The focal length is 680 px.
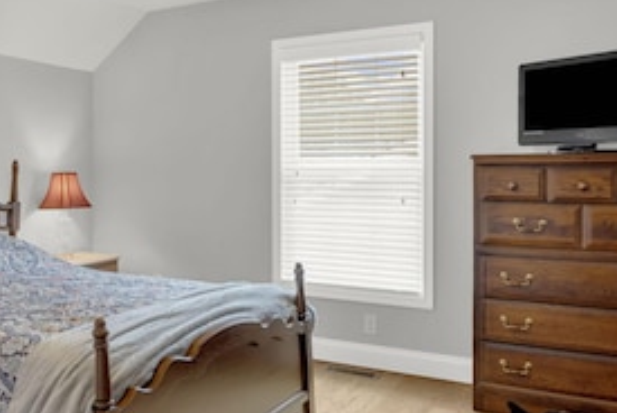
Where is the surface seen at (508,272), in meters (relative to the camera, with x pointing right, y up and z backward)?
(0.99, -0.34, -3.76)

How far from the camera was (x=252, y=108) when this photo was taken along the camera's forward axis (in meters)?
4.89

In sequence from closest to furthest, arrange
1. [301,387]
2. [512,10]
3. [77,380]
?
[77,380]
[301,387]
[512,10]

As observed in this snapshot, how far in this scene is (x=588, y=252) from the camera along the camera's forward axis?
3.61 metres

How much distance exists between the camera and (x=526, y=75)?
381cm

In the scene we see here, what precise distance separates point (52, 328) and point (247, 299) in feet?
3.10

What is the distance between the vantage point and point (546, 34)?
13.6ft

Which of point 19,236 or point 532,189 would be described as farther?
point 19,236

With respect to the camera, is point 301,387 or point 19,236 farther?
point 19,236

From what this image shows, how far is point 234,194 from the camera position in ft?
16.4

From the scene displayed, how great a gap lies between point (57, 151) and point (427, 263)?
2.90m

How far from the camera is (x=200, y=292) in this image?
11.3ft

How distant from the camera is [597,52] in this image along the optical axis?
13.0 ft

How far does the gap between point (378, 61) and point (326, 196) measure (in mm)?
939

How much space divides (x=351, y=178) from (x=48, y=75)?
246cm

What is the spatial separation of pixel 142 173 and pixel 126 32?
3.76 ft

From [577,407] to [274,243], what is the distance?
2.09m

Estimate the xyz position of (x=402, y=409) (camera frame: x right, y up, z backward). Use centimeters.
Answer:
(49, -111, -386)

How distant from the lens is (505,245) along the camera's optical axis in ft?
12.4

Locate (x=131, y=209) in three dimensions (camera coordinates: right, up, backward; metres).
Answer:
(-1.45, -0.03, -5.37)

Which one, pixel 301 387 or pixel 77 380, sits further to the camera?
pixel 301 387

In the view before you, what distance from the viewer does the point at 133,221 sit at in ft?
17.6

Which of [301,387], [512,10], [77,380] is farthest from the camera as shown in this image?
[512,10]
